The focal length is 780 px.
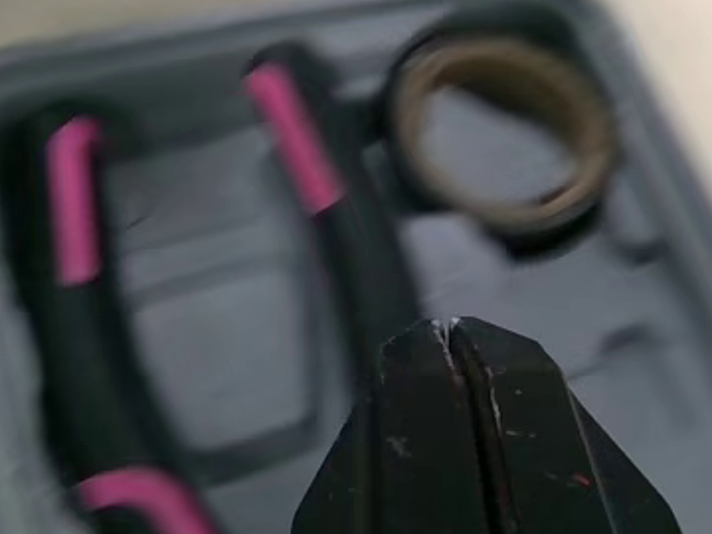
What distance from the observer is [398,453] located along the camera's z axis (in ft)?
0.210

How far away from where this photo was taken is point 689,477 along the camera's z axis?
121 millimetres

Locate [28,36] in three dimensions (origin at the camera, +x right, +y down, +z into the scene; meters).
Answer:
(-0.061, -0.043, 0.145)

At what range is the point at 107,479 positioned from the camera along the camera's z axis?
4.14 inches

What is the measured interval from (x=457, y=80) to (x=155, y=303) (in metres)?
0.069

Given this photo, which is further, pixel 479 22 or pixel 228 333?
pixel 479 22

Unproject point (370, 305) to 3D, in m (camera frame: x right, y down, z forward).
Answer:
(0.002, 0.006, 0.118)

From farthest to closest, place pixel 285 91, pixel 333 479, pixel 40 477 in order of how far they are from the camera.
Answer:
pixel 285 91
pixel 40 477
pixel 333 479

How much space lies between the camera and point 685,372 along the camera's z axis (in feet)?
0.420

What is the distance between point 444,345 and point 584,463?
24 mm

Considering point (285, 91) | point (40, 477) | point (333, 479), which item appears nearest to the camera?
point (333, 479)

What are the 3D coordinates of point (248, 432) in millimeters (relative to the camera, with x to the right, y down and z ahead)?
(-16, 25, 117)

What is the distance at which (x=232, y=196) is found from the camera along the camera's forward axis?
13.2cm

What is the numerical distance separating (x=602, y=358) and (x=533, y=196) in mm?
31

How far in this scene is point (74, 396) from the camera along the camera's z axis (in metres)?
0.108

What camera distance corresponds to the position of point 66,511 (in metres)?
0.105

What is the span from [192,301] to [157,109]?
36mm

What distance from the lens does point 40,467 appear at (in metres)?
0.106

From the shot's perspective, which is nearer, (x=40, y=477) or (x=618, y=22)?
(x=40, y=477)

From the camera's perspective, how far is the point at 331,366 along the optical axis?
0.123 m

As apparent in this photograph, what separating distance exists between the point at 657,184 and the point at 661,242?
0.011 meters

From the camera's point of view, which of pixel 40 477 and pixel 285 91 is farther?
pixel 285 91
